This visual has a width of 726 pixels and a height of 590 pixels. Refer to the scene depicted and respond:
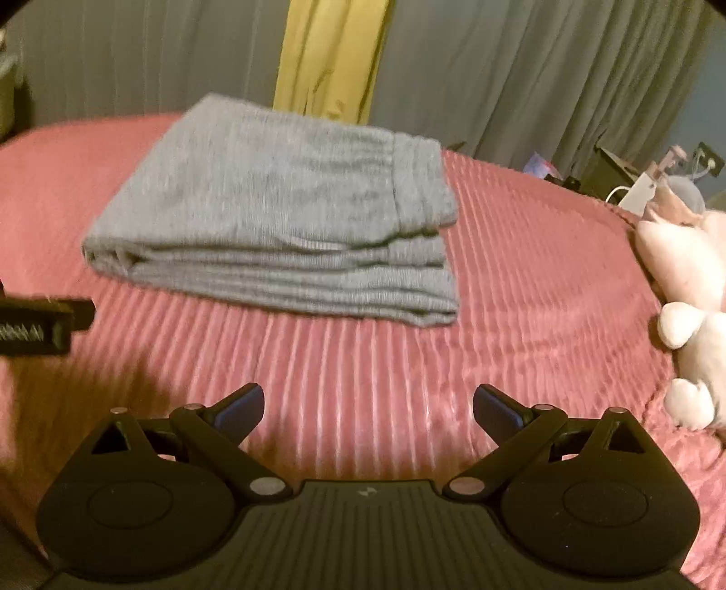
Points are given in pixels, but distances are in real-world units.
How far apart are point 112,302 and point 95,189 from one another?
0.20m

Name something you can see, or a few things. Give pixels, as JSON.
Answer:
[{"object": "white plush toy", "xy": [689, 295]}]

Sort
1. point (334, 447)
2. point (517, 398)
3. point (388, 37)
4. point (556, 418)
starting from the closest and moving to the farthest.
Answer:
point (556, 418) < point (334, 447) < point (517, 398) < point (388, 37)

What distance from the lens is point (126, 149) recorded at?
34.6cm

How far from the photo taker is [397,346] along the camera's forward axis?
0.835 feet

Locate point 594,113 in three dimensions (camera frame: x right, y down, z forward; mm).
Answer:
(868, -773, 939)

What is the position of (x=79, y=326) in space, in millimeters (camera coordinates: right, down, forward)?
(-157, 8, 133)

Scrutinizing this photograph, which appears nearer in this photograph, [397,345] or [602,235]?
[397,345]

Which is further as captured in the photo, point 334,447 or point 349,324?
point 349,324

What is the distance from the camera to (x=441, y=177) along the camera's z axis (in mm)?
287

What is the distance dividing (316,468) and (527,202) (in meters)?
0.44

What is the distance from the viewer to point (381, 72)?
0.92 meters

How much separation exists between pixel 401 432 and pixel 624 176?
1284 millimetres

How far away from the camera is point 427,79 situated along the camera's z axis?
37.05 inches

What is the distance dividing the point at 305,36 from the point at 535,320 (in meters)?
1.08

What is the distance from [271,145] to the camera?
1.047ft

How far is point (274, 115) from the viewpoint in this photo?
1.136ft

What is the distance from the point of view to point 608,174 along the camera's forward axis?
1001 millimetres
